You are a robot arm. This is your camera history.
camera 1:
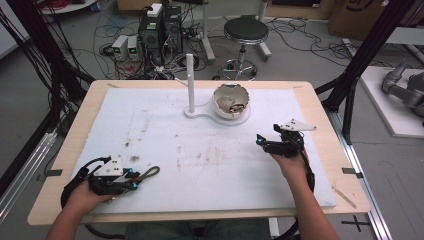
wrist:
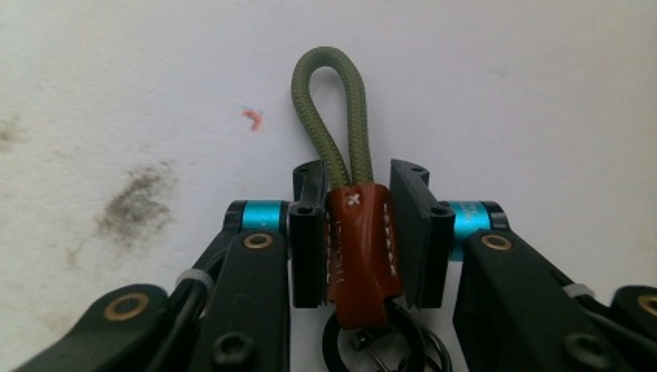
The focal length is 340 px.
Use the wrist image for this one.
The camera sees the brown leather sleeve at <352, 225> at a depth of 3.6 in.
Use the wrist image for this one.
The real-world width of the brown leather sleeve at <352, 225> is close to 0.7 in.
